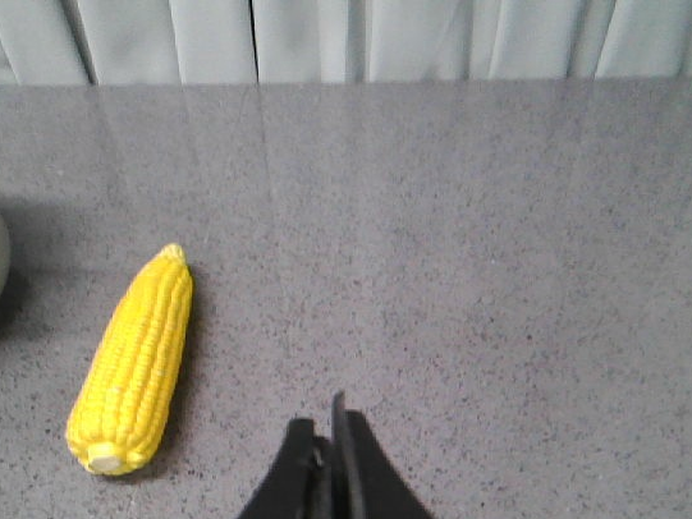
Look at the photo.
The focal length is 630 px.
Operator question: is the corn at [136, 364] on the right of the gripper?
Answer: No
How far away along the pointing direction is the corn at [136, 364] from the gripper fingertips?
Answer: Something like 21.8 cm.
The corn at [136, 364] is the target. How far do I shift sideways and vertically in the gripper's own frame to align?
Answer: It's 10.6 cm to the left and 9.1 cm down in the gripper's frame.
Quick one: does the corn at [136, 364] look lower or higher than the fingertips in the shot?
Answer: In the shot, the corn at [136, 364] appears higher than the fingertips.
